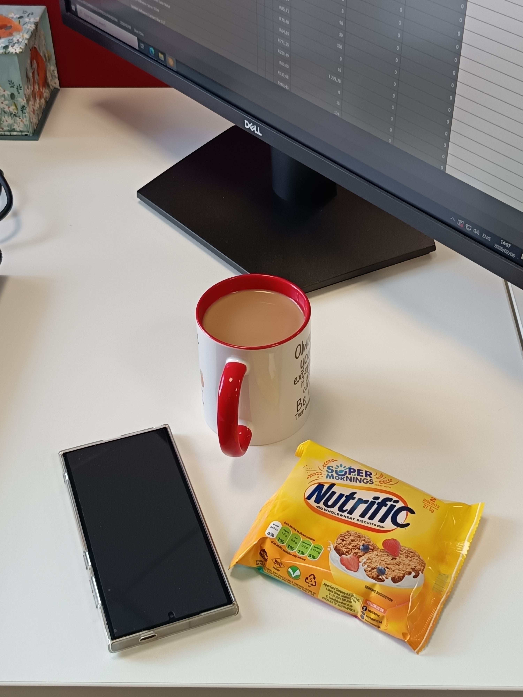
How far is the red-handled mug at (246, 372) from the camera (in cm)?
70.4
